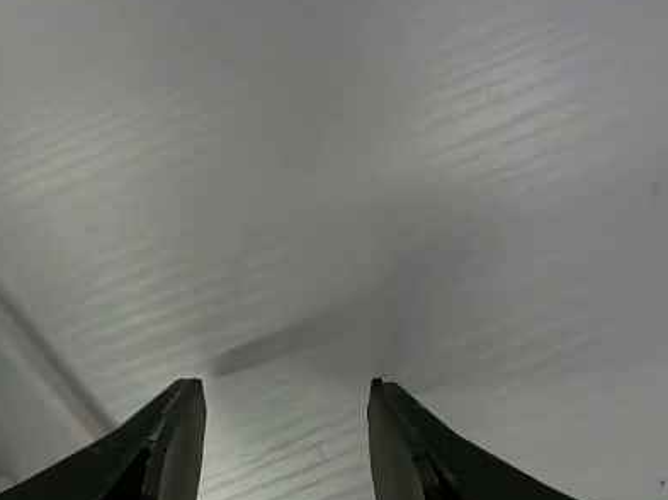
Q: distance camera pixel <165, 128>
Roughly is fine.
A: Roughly 144 millimeters from the viewpoint.
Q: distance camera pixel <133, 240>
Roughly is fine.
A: Roughly 150 millimeters from the viewpoint.
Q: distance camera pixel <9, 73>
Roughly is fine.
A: Roughly 143 millimeters from the viewpoint.
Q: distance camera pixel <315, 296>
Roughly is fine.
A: Roughly 151 millimeters from the viewpoint.
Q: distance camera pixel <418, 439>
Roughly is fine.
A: Roughly 103 millimeters from the viewpoint.
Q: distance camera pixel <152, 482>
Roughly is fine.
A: Roughly 96 millimeters from the viewpoint.
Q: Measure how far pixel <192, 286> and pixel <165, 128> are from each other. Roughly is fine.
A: Looks like 36 millimeters.
